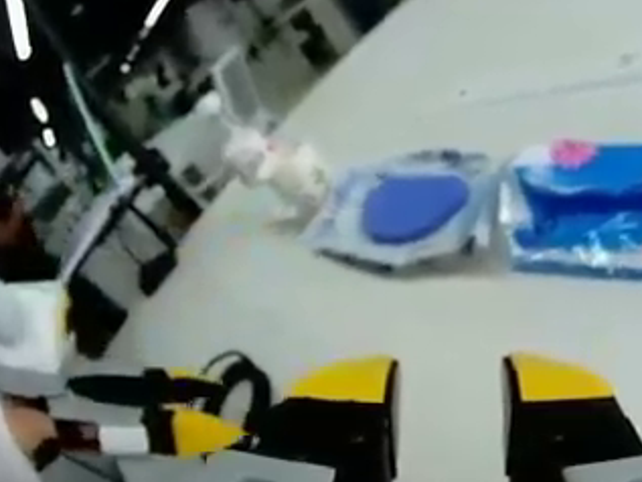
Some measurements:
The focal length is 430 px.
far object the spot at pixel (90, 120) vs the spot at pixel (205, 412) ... The spot at pixel (90, 120)
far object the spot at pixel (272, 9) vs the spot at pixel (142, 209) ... The spot at pixel (272, 9)
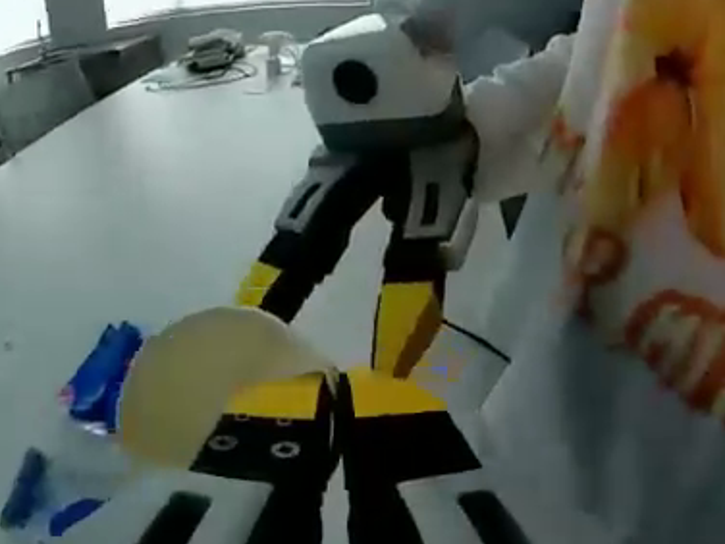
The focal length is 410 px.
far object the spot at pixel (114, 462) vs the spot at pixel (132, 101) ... The spot at pixel (132, 101)
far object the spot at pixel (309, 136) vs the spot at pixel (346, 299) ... The spot at pixel (309, 136)
